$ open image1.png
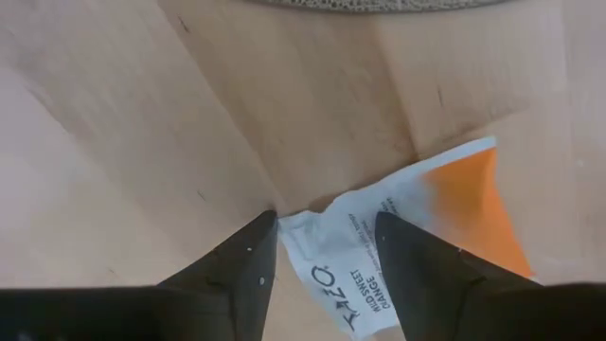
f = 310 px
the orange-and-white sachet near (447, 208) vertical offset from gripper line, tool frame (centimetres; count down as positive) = -0.6
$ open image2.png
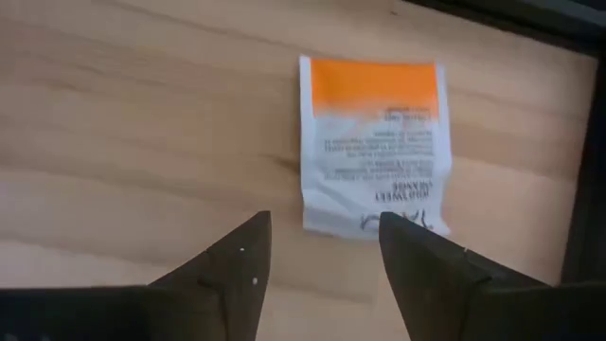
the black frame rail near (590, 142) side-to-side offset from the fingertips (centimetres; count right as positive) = 13.0
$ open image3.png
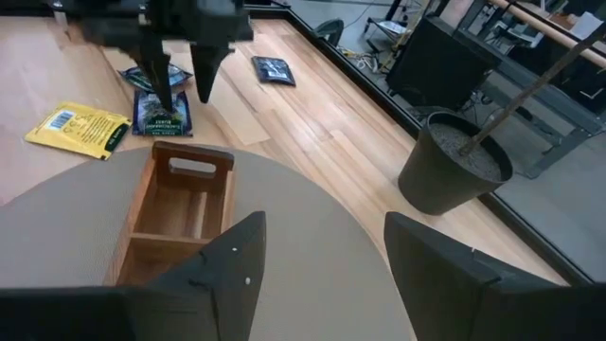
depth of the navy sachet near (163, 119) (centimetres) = 36.4
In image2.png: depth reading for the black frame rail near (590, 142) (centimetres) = 14.8
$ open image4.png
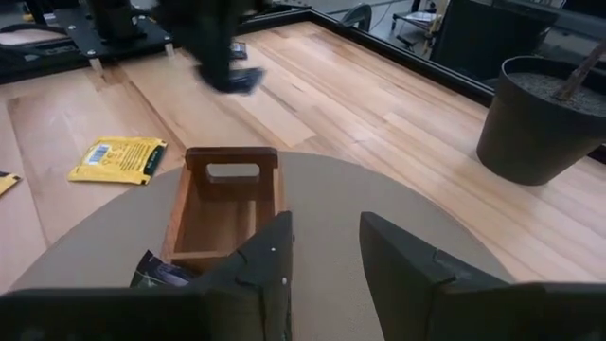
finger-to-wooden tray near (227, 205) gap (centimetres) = 17.0
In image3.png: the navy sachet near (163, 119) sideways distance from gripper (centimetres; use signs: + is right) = -17.4
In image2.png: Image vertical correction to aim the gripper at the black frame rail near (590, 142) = up
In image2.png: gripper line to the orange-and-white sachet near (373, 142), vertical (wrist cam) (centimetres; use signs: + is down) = -2.1
